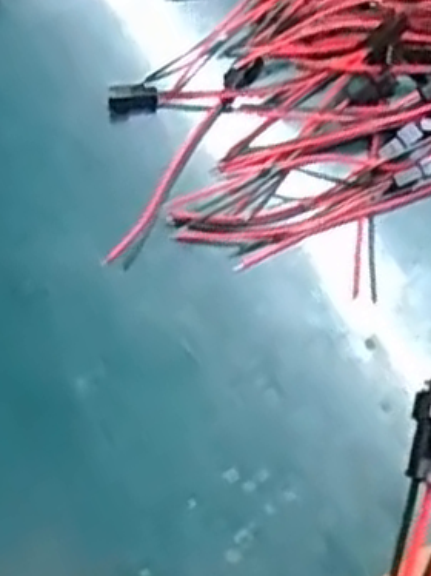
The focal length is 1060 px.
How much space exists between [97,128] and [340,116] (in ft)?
0.296

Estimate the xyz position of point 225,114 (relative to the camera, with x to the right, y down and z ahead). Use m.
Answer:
(0.004, -0.065, 0.395)

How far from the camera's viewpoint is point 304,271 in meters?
0.379

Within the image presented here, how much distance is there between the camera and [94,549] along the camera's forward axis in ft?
1.117

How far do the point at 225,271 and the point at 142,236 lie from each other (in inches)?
1.25

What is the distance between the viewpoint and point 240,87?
0.398 meters

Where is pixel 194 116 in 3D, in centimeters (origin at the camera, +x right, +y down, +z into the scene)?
(-0.8, -6.4, 39.6)

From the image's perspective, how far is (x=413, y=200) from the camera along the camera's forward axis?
0.390 meters

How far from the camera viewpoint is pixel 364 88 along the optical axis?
397 millimetres

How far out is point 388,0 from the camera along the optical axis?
411mm

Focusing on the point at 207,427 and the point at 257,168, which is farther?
the point at 257,168

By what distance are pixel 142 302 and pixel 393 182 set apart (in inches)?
3.97

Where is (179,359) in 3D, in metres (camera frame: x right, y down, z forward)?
(-0.012, 0.024, 0.363)

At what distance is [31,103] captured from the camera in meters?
0.384

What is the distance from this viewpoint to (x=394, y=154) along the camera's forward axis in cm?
39.0

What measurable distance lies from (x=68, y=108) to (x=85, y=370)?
9.8 centimetres

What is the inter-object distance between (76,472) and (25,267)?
70mm

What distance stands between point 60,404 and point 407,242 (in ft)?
0.446

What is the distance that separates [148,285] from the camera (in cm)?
37.2

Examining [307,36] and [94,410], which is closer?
[94,410]

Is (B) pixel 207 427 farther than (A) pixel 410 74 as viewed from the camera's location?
No
